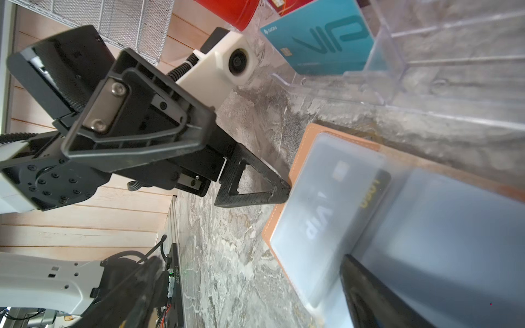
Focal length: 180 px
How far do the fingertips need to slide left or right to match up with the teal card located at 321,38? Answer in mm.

It comes to 42 millimeters to the right.

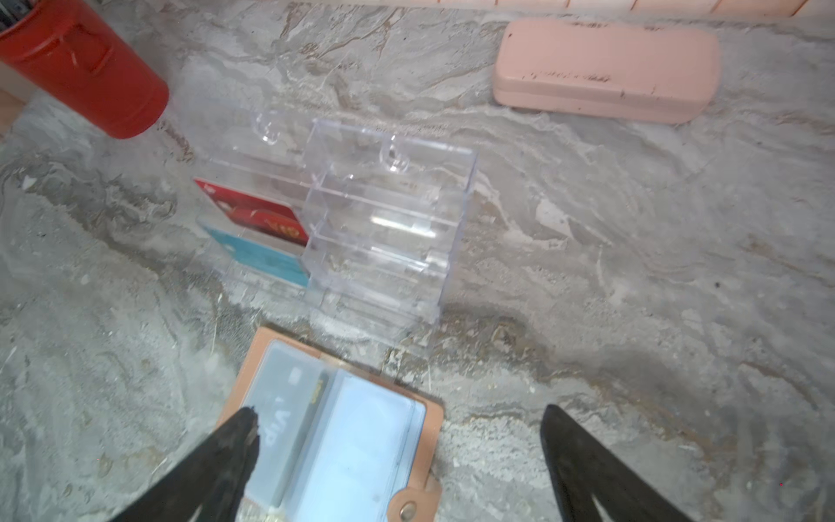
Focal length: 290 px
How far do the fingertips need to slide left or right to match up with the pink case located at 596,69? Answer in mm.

It comes to 161 millimeters to the right.

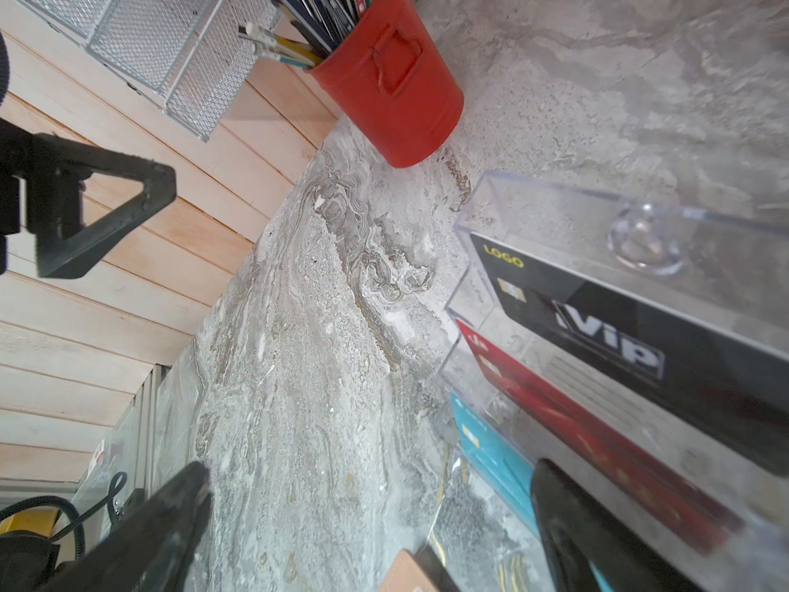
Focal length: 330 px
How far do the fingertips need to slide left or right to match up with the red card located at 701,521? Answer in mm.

It comes to 118 millimeters to the right.

